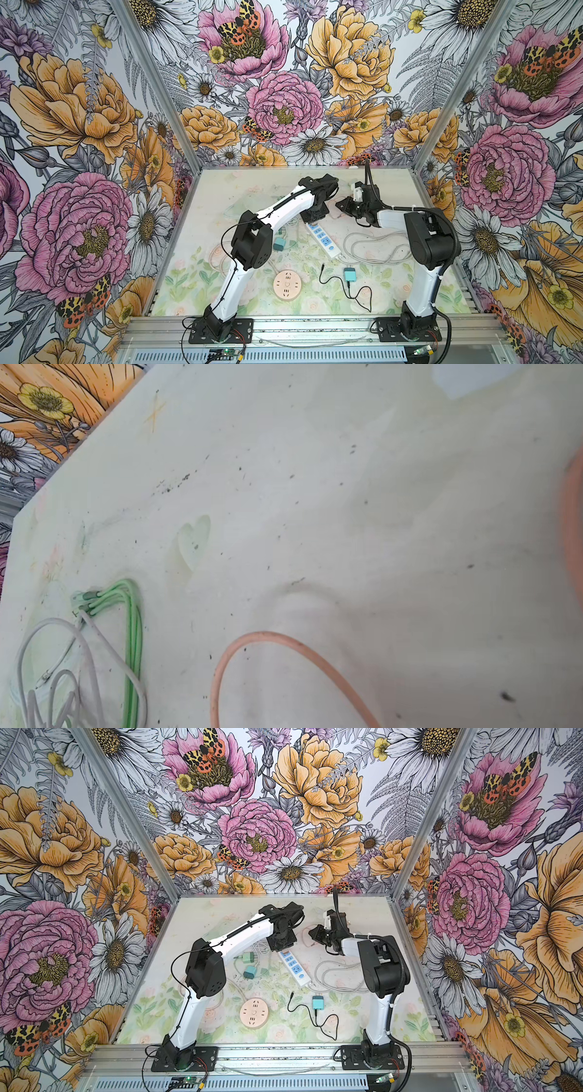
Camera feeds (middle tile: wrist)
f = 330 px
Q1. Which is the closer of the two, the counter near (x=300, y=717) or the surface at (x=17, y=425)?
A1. counter near (x=300, y=717)

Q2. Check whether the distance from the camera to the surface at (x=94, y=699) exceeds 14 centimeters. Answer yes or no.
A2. Yes

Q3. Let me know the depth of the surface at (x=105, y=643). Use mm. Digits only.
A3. 213

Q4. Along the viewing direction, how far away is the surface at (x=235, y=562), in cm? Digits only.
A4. 17.9

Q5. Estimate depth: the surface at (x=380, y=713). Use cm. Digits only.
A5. 11.6

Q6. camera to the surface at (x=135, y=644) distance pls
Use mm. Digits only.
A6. 211

